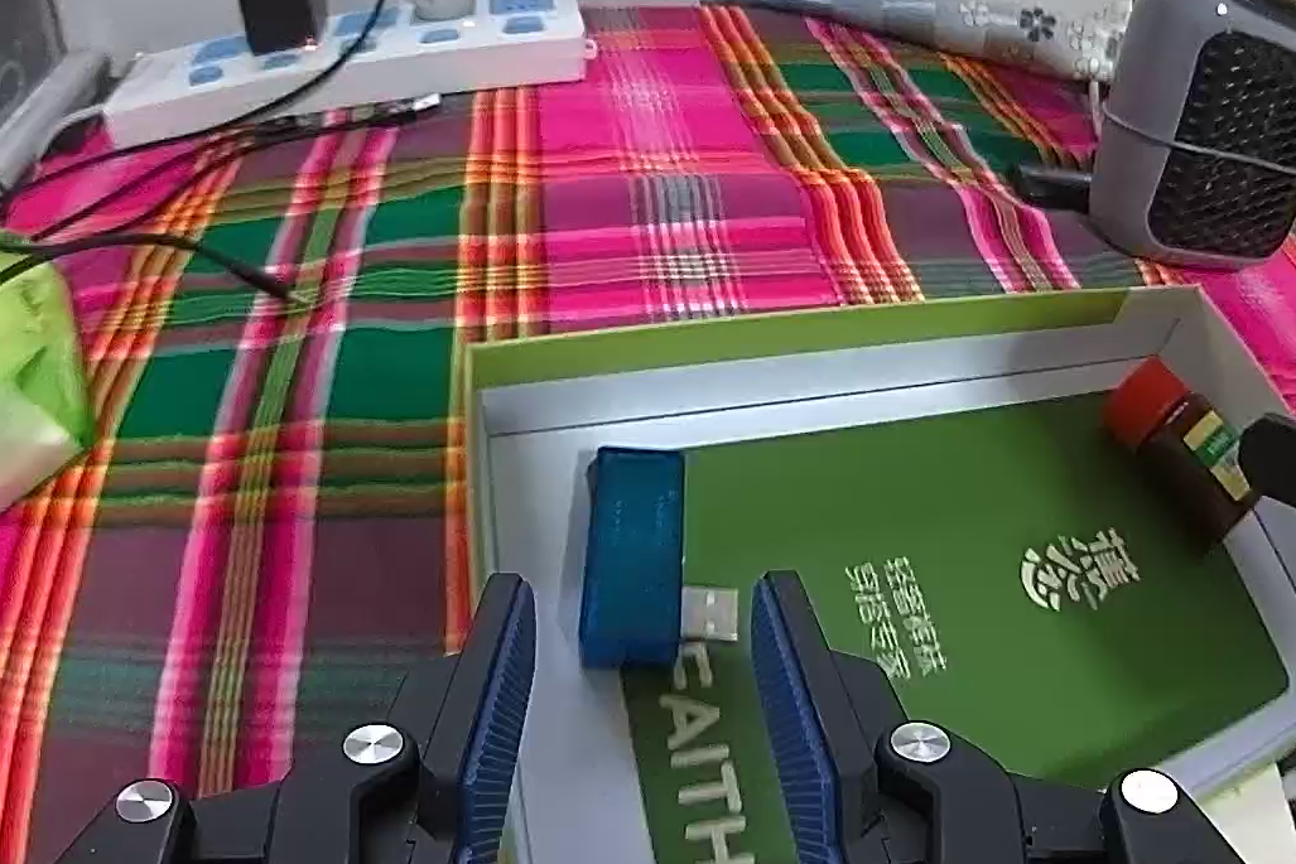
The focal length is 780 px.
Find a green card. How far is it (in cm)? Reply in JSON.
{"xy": [992, 546], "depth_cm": 18.8}
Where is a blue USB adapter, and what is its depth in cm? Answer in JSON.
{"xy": [630, 546], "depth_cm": 17.1}
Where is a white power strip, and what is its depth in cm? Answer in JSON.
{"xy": [420, 67], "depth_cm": 33.8}
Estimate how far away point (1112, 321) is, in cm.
22.0
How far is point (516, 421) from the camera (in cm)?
20.6
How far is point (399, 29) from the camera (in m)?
0.35
